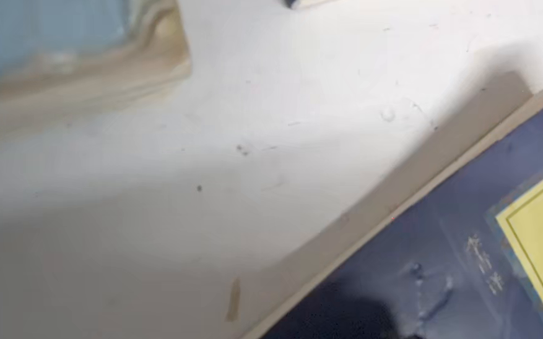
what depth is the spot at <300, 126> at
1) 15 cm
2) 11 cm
2) 11 cm
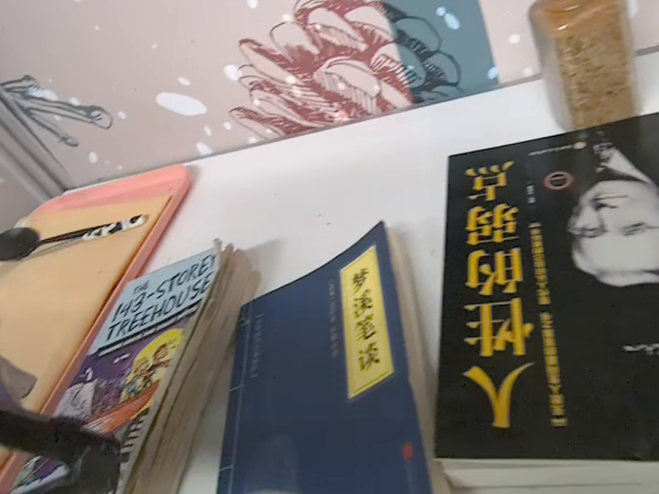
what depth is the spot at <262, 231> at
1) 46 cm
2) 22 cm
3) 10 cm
1) 46 cm
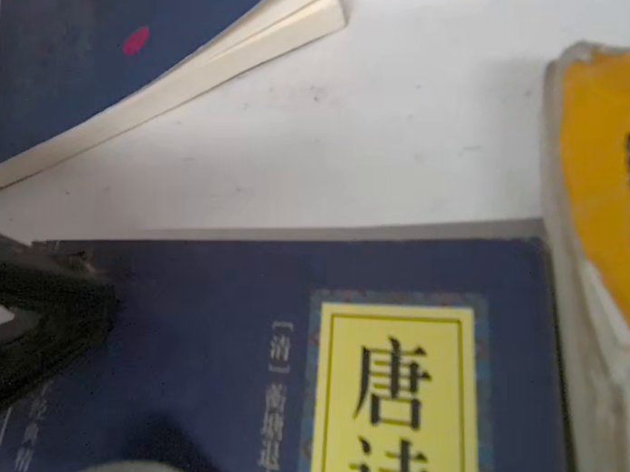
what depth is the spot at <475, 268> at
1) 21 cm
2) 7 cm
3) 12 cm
3) 12 cm
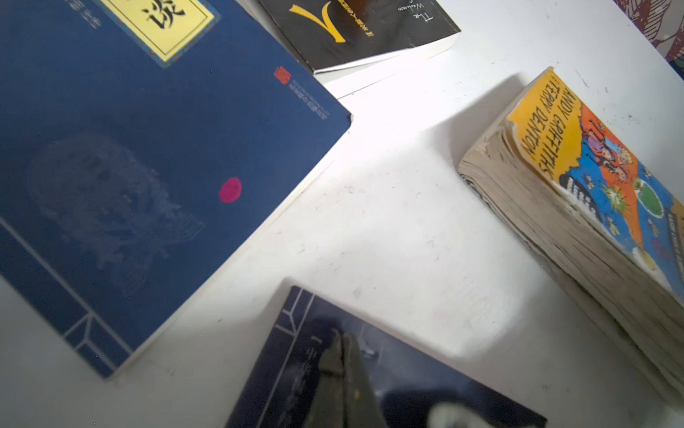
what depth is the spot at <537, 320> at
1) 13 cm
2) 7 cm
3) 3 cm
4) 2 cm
1) 13 cm
